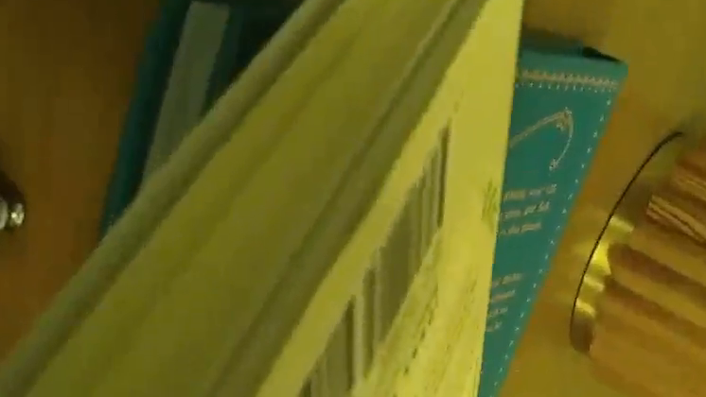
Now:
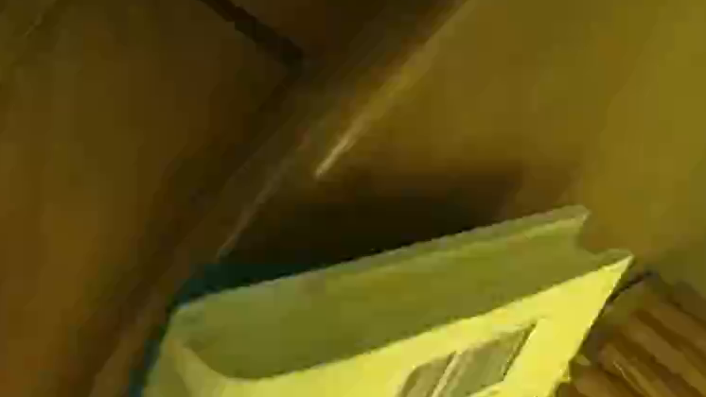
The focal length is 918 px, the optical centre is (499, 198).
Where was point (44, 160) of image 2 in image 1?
[46, 9]
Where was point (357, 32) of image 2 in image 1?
out of view
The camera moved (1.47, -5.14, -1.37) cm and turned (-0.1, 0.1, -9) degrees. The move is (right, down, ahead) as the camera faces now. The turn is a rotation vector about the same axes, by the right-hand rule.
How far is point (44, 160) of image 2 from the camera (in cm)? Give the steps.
Match in image 1: (46, 9)
Lens distortion: too large to triangulate
Estimated depth ~ 22.2 cm
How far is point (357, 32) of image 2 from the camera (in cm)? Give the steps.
Match in image 1: out of view, so can't triangulate
Estimated depth ~ 17.7 cm
